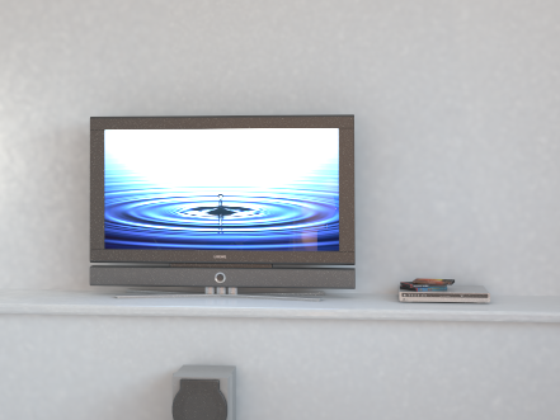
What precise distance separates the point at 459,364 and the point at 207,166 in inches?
61.6

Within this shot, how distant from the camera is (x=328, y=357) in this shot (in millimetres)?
5347

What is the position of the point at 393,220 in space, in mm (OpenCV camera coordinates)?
(583, 50, 5893)

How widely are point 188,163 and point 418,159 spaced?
1.19m

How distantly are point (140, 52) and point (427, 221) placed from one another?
5.76 ft

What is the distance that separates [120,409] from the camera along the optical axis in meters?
5.44

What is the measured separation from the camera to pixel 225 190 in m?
5.72

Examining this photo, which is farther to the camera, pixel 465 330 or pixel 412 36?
pixel 412 36

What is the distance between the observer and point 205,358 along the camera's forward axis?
540 centimetres

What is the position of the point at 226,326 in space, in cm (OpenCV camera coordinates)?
(-25, 55, 538)

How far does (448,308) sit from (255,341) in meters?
0.91

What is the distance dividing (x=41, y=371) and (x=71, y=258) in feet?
2.55

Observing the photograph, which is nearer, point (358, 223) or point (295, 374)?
point (295, 374)

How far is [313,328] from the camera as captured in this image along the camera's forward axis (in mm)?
5345

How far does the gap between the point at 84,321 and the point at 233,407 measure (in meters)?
0.84

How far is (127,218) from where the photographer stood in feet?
18.9

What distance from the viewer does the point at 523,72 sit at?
5.80m

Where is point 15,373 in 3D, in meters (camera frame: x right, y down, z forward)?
(-1.28, 0.79, 5.48)

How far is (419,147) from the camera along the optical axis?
586 centimetres

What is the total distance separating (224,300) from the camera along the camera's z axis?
5.60 m

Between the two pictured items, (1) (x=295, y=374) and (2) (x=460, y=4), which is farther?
(2) (x=460, y=4)
